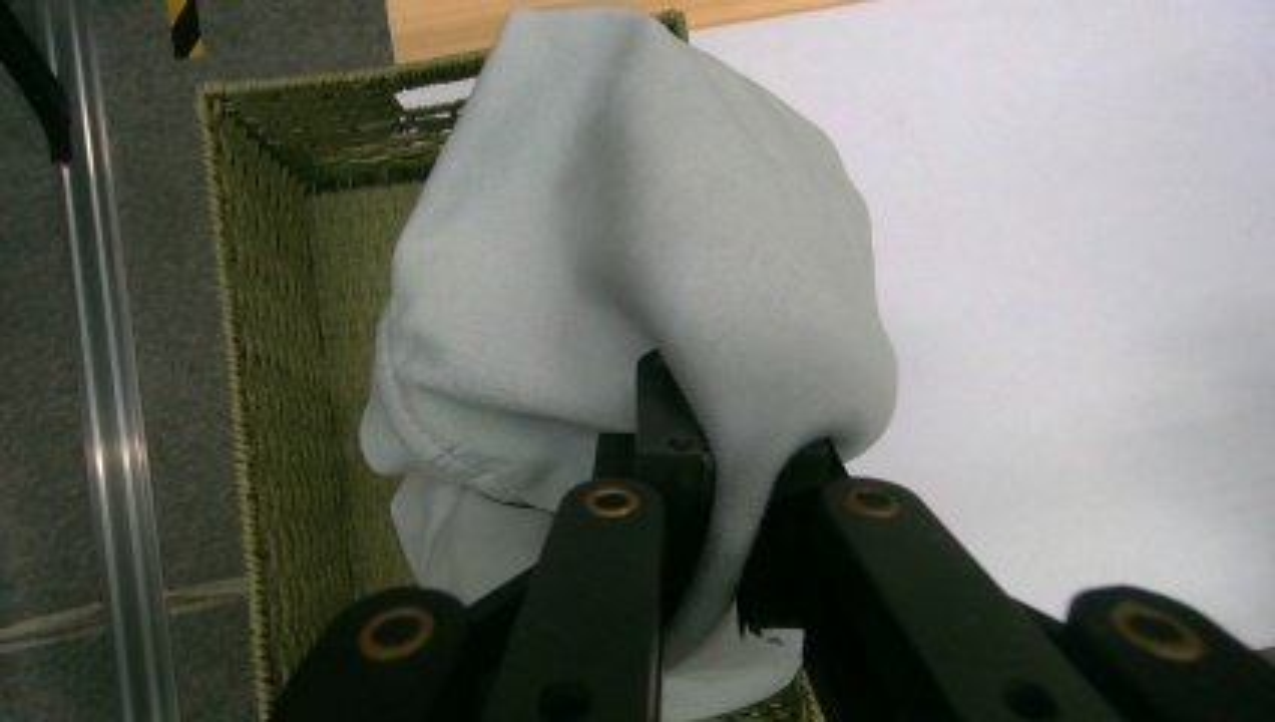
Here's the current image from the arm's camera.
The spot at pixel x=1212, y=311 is 0 centimetres above the table.
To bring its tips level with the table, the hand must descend 33 centimetres.
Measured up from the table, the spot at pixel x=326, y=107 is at 8 centimetres.
